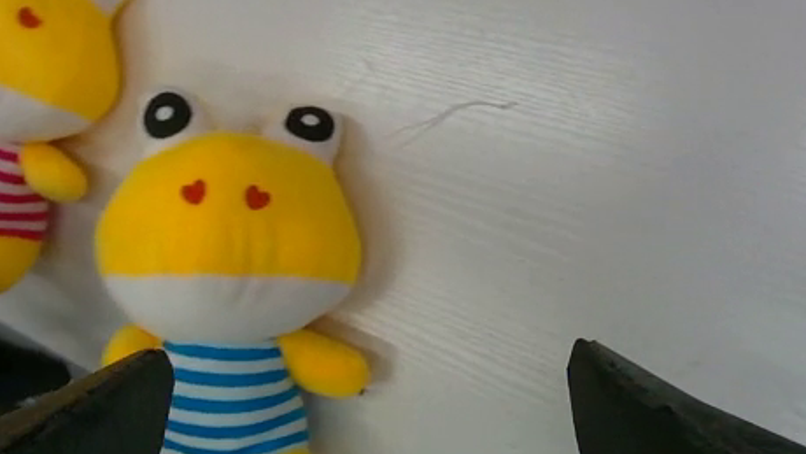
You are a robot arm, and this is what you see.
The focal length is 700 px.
The gripper's remaining advance to be level with the yellow toy seen at (9, 42) is 23.2 cm.
Relative to the end effector, the yellow toy seen at (9, 42) falls on the left.
